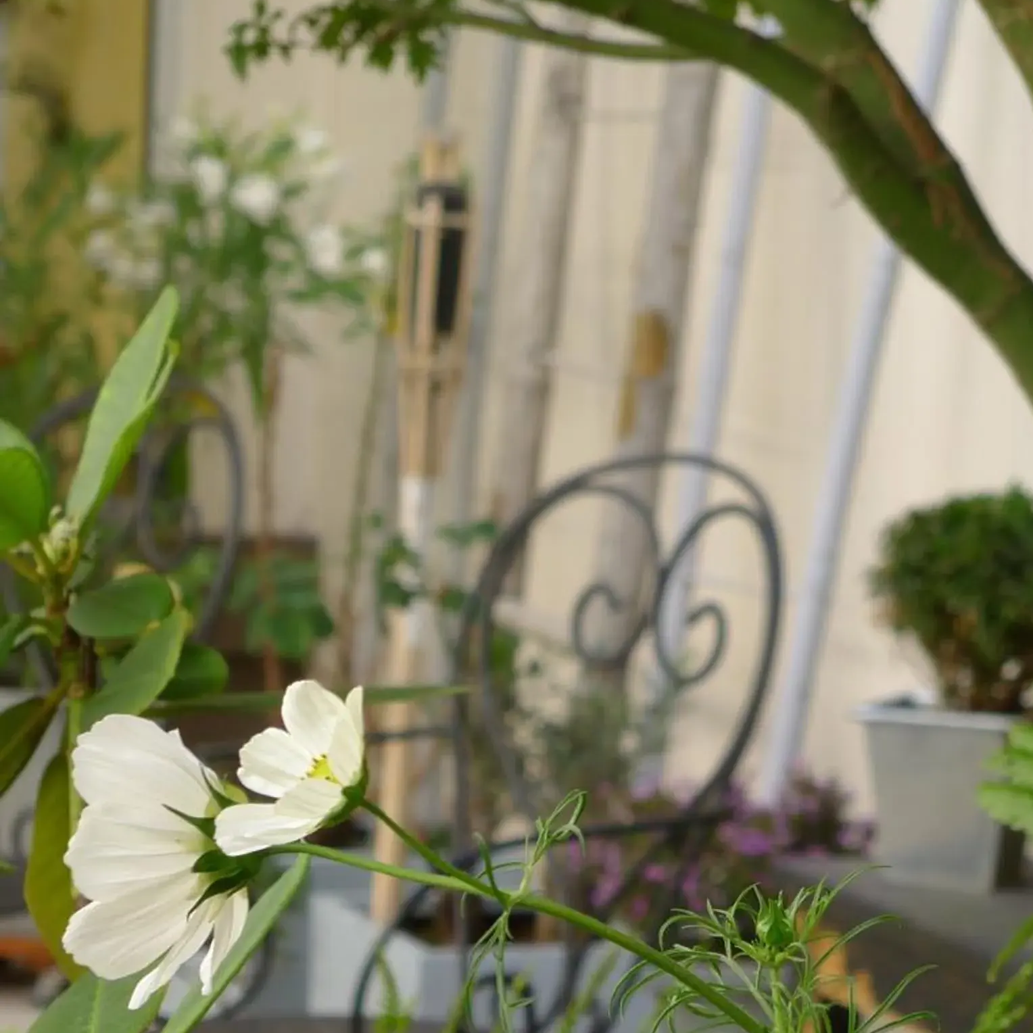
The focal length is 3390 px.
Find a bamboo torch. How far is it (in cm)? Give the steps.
Location: (420, 441)
Edge pixels: (384, 916), (445, 143)
Size in pixels = sqrt((445 - 384)**2 + (916 - 143)**2) = 775 px
Real size ~ 81.4 cm
Depth = focal length * real size / size in pixels = 3390 * 81.4 / 775 = 356.1 cm
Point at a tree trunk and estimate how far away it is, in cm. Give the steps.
Location: (654, 346)
Edge pixels: (605, 666), (695, 62)
Size in pixels = sqrt((695 - 605)**2 + (666 - 62)**2) = 611 px
Real size ~ 66.5 cm
Depth = focal length * real size / size in pixels = 3390 * 66.5 / 611 = 369.0 cm
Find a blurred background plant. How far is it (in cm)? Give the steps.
Location: (248, 326)
Edge pixels: (224, 123), (280, 683)
Size in pixels = sqrt((280 - 224)**2 + (683 - 123)**2) = 563 px
Real size ~ 69.5 cm
Depth = focal length * real size / size in pixels = 3390 * 69.5 / 563 = 418.5 cm
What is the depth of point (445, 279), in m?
3.552
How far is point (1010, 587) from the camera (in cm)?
273.2
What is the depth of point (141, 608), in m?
1.621
